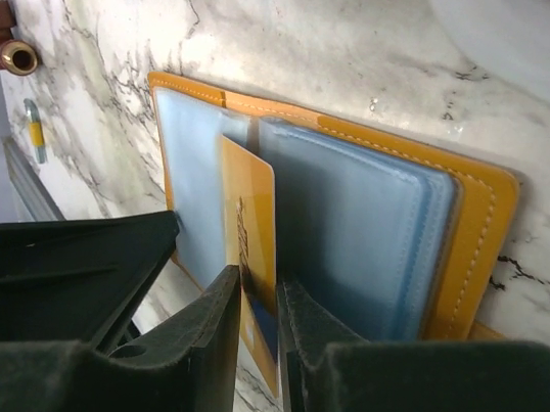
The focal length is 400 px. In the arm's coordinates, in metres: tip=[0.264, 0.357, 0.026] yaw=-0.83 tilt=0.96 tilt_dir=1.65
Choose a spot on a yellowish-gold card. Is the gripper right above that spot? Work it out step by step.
Yellowish-gold card: at (247, 177)
Spot straight below the gripper: (258, 273)
Offset right in the image ≈ 0.003 m
Offset up in the image ≈ 0.038 m
Image right, in the arm's axes = (cos(yaw), sin(yaw)) = (cos(-0.83), sin(-0.83)) = (0.675, -0.738)
Image up, in the arm's axes = (-sin(yaw), cos(yaw)) = (0.738, 0.675)
Move = offset right × image right + offset up × image up = 0.003 × (0.675, -0.738) + 0.038 × (0.738, 0.675) = (0.030, 0.023) m
Target = tip + move = (0.264, 0.357) + (0.030, 0.023) = (0.294, 0.380) m
Length of the move = √(0.030² + 0.023²) = 0.038 m
Lined up (within 0.02 m)? 0.038 ≥ 0.02, so no
